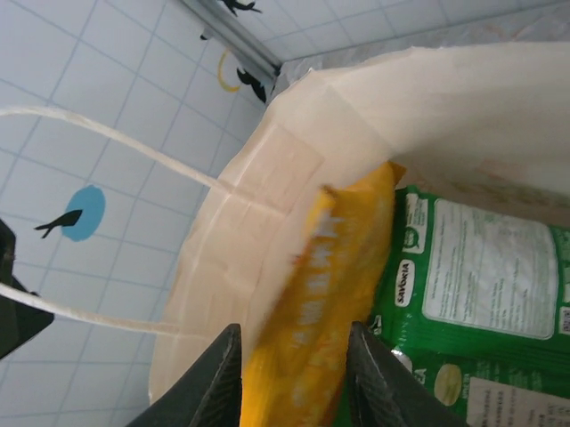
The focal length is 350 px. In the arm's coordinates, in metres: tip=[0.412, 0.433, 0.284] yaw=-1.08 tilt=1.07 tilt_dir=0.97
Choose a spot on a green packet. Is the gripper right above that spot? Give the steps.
Green packet: at (472, 307)
Where the gripper would land: (427, 355)
Gap right in the image ≈ 0.021 m
Gap up in the image ≈ 0.020 m
Image right, in the arm's axes = (cos(yaw), sin(yaw)) = (cos(-1.08), sin(-1.08)) = (0.471, -0.882)
Image up, in the arm's axes = (-sin(yaw), cos(yaw)) = (0.882, 0.471)
Move = gap right × image right + gap up × image up = 0.021 × (0.471, -0.882) + 0.020 × (0.882, 0.471) = (0.028, -0.009) m
Target = tip + move = (0.412, 0.433) + (0.028, -0.009) = (0.440, 0.424) m
Length of the move = √(0.028² + (-0.009)²) = 0.029 m
Lined up (within 0.02 m)? 0.029 ≥ 0.02, so no
